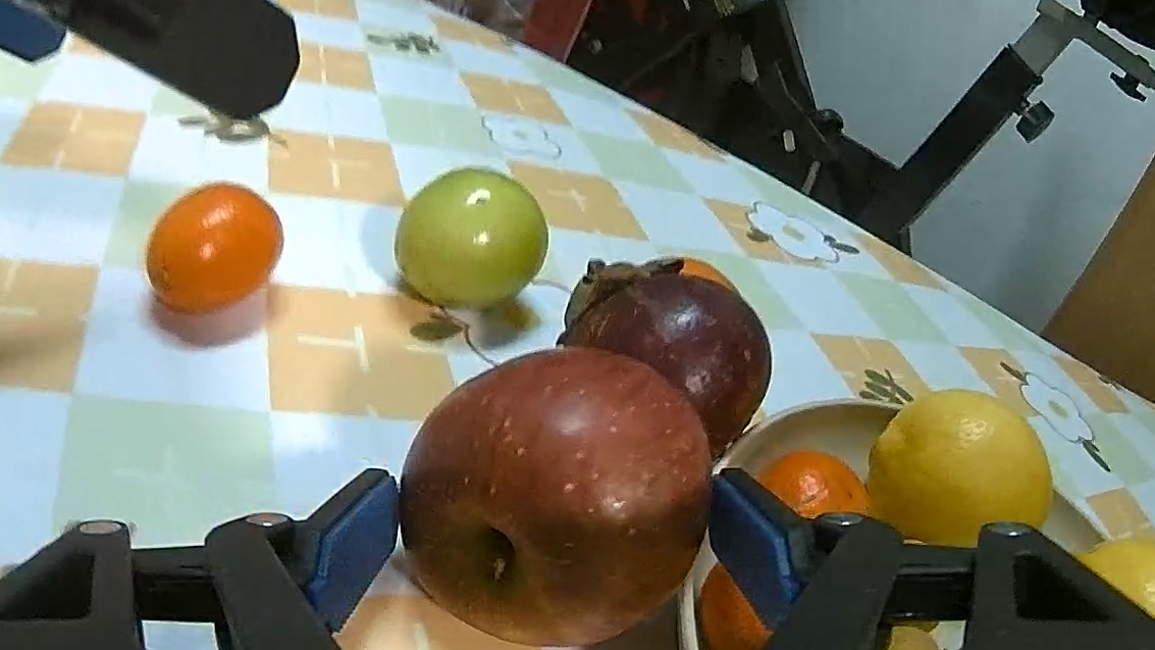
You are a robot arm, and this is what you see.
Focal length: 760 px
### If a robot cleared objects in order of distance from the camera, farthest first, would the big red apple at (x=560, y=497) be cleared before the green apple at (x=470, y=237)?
No

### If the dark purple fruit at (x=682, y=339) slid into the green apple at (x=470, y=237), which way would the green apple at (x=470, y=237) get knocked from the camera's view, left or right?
Left

